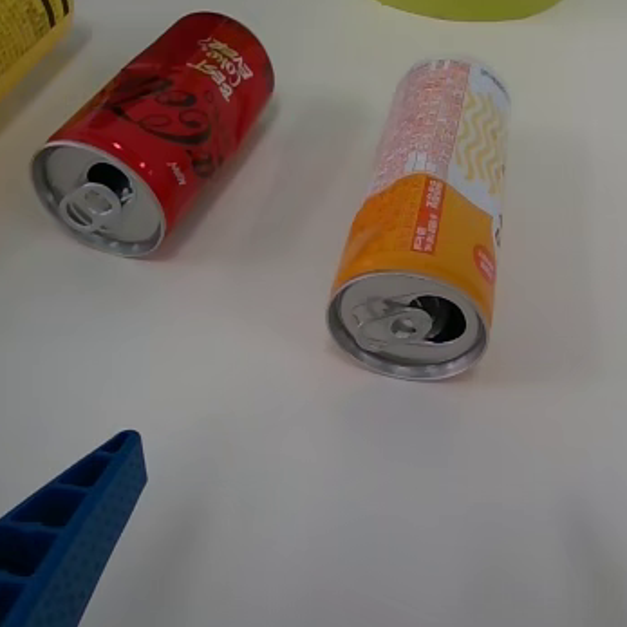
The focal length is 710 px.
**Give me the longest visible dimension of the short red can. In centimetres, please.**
11.1 centimetres

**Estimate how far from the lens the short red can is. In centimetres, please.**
24.1 centimetres

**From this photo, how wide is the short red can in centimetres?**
5.1 centimetres

